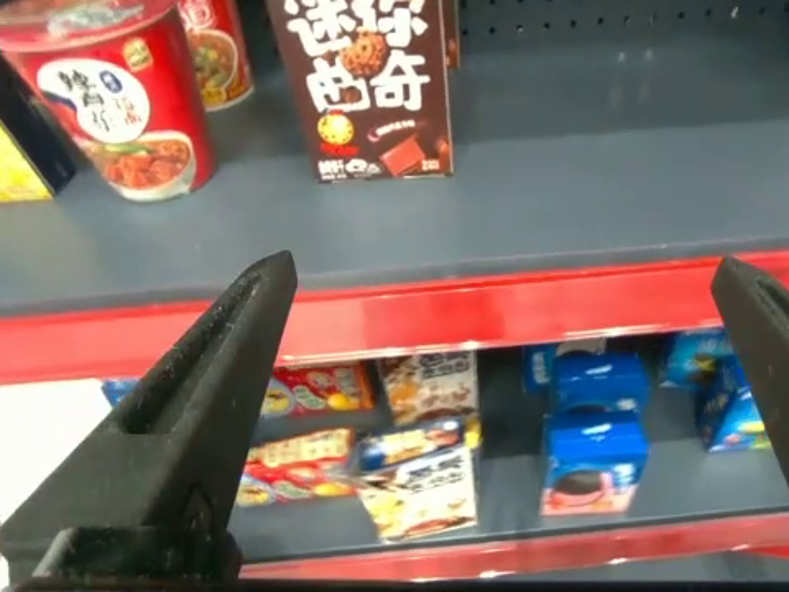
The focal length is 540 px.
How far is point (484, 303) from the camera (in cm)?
26.8
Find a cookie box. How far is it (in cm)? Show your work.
Pixel: (595, 443)
Edges: (548, 463), (645, 463)
Span in pixels = 645 - 548 = 97 px
Actual span ≈ 9.3 cm
Distance from the camera = focal length × actual span / span in pixels = 540 × 9.3 / 97 = 51.8 cm
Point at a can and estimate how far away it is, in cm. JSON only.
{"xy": [97, 55], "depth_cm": 26.2}
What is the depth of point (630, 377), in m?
0.544
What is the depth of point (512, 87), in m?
0.408
